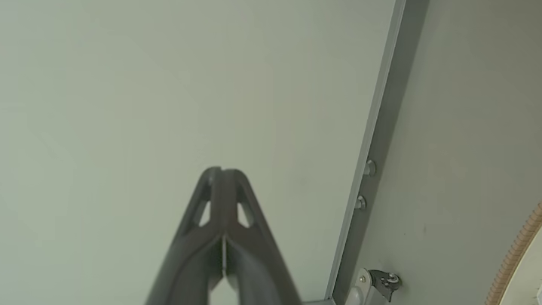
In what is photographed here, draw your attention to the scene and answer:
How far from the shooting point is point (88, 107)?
1.876ft

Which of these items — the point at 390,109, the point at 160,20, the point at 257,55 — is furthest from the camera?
the point at 390,109

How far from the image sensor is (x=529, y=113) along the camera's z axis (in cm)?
52.9

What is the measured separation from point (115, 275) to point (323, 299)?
0.52m

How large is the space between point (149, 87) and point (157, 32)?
0.09 meters

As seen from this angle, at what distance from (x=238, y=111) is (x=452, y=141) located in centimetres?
35.7

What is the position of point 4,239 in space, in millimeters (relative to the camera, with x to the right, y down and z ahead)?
(-507, 168, 632)

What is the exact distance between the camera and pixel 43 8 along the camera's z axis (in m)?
0.48

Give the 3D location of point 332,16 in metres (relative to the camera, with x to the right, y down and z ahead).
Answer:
(0.100, -0.223, 0.627)

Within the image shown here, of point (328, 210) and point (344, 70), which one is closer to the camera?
point (344, 70)

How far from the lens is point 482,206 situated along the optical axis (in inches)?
23.94

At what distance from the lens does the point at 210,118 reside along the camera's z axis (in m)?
0.65

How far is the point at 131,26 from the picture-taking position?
1.762ft

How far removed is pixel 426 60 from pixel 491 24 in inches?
5.51

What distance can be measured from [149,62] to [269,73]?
208mm

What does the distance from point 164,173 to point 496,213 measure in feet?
1.73

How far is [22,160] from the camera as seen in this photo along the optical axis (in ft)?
1.89

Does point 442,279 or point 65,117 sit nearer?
point 65,117

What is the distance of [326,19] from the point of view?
0.63 meters

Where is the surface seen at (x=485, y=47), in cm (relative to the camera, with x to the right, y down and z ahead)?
(31.1, -15.5, 58.8)

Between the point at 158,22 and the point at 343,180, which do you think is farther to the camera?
the point at 343,180

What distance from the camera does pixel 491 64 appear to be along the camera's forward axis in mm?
580

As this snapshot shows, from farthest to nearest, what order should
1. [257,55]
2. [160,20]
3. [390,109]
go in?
[390,109] → [257,55] → [160,20]
